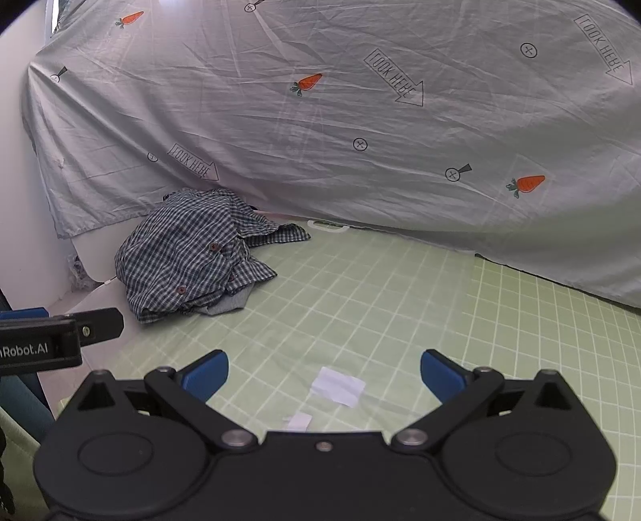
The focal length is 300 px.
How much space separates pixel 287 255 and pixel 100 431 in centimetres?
51.3

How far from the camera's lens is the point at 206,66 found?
1.626 feet

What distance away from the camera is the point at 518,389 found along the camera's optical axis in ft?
0.241

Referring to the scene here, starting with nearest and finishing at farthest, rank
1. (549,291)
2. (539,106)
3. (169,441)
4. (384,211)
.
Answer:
(169,441)
(539,106)
(549,291)
(384,211)

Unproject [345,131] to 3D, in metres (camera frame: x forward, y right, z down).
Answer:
(0.527, 0.037, -0.281)

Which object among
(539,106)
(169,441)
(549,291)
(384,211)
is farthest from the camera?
(384,211)

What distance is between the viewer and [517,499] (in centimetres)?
3.2

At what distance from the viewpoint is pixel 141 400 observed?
73 millimetres

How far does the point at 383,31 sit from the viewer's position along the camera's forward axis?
15.27 inches

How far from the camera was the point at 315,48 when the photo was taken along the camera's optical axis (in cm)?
45.7

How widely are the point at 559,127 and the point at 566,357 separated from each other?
357 mm

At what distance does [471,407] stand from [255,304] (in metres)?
0.409

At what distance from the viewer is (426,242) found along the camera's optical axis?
1.859ft

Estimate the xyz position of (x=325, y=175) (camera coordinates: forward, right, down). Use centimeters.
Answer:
(59.1, -0.1, -21.0)

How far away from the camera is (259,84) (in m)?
0.522

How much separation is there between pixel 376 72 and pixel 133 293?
56.5 centimetres

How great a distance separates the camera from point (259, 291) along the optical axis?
0.474 meters

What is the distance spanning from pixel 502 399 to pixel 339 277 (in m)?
0.421

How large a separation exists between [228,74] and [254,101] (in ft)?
0.305

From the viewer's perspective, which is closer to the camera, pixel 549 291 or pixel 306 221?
pixel 549 291

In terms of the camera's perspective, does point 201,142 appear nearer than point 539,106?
No

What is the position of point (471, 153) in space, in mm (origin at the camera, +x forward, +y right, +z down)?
(438, 248, -212)

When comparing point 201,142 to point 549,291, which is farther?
point 201,142
